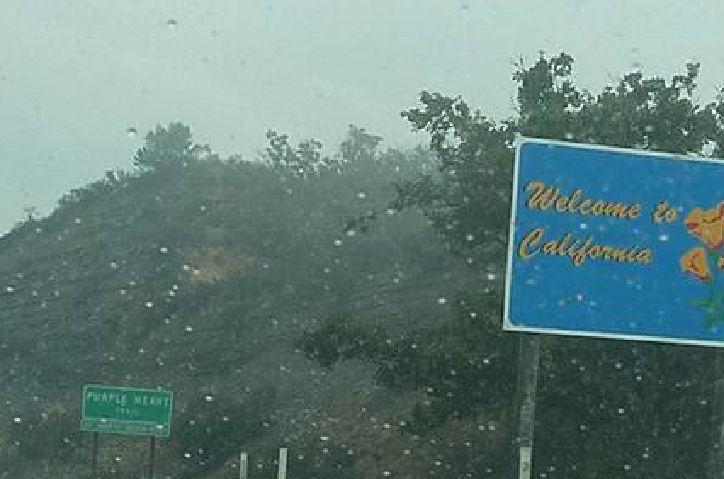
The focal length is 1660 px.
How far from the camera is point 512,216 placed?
840 inches

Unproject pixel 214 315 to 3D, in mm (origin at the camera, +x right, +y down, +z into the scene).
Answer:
(-5894, 3043, 67059)

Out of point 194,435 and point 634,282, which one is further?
point 194,435

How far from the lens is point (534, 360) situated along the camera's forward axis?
2477cm

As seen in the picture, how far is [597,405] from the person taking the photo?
31796 millimetres

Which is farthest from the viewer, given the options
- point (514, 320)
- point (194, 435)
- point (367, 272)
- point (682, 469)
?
point (367, 272)

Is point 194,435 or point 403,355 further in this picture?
point 194,435

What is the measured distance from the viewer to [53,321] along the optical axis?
246 feet

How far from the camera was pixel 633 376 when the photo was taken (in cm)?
3161

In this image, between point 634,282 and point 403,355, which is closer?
point 634,282

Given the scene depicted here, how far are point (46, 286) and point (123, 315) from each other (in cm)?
910

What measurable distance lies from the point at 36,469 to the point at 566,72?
1275 inches

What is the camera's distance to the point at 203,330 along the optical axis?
217ft

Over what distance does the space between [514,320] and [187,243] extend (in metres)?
56.5

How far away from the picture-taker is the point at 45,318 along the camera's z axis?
75.7 meters

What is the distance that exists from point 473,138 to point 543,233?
41.7 feet

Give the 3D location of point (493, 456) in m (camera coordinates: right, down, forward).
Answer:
(2.89, 4.76, 36.28)

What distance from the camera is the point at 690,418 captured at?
3162 centimetres

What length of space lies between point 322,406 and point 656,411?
19986mm

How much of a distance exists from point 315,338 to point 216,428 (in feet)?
63.8

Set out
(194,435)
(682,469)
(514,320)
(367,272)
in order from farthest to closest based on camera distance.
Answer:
(367,272) → (194,435) → (682,469) → (514,320)

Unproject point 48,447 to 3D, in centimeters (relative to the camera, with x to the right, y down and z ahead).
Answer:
(-1122, 746, 5997)

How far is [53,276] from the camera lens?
263 ft
